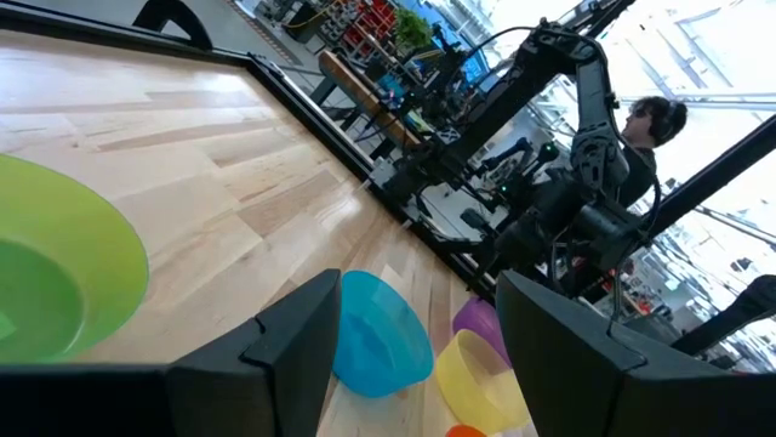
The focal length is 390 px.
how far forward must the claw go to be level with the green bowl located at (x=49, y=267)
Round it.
Around 10 centimeters forward.

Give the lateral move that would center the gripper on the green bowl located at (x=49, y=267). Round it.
I'd say 21 centimeters left.

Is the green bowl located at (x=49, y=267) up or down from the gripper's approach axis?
Move the gripper down.

